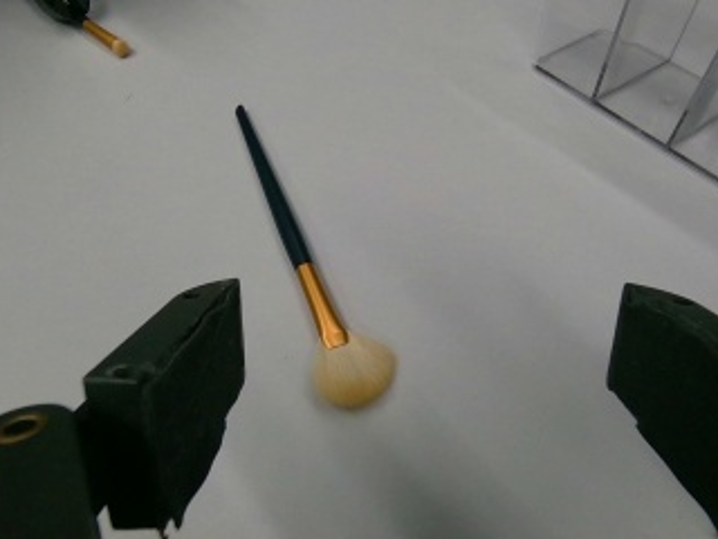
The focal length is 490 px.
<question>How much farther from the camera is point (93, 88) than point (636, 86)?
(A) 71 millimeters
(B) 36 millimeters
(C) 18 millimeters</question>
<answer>A</answer>
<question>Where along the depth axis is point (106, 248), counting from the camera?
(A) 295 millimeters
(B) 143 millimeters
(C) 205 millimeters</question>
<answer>C</answer>
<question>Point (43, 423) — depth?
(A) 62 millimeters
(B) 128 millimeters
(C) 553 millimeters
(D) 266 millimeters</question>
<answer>A</answer>
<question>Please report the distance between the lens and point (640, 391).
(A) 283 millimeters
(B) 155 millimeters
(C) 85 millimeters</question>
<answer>C</answer>
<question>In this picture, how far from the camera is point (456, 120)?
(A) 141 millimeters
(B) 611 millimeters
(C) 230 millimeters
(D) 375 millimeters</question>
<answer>C</answer>
